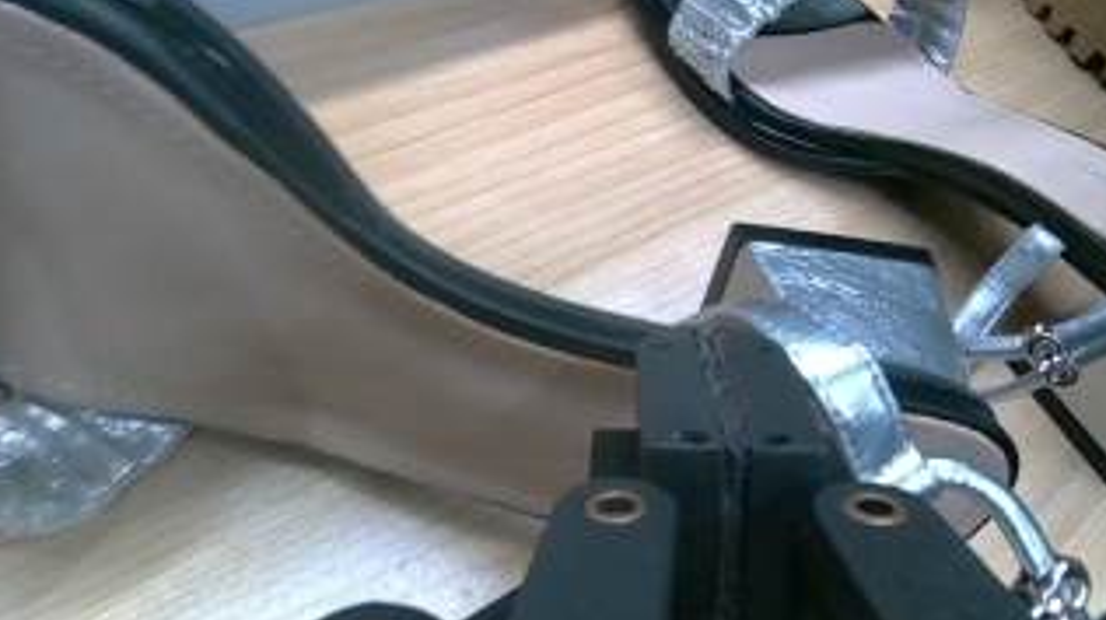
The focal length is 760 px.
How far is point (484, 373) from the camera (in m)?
0.122
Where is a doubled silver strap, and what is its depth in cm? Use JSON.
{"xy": [43, 464], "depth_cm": 14.0}
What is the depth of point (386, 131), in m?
0.218
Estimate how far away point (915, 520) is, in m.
0.075
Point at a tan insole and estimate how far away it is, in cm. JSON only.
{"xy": [848, 78], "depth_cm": 25.4}
